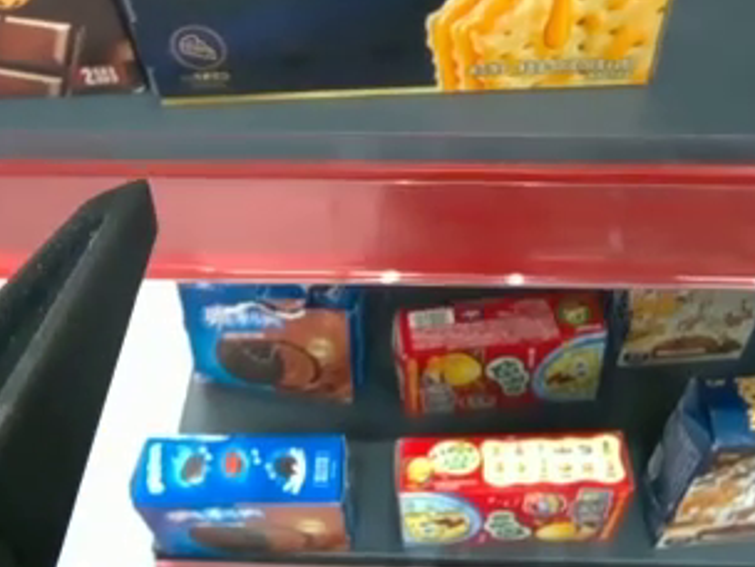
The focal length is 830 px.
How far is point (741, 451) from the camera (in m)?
0.459
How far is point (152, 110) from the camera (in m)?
0.268
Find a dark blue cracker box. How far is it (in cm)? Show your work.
Position in the image: (237, 493)
Opposite edges: (132, 496), (346, 496)
Size in the image = 346 - 132 = 214 px
Real size: about 13.4 cm
Distance = focal length * real size / size in the image = 830 * 13.4 / 214 = 52.0 cm
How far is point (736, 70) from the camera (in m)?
0.271
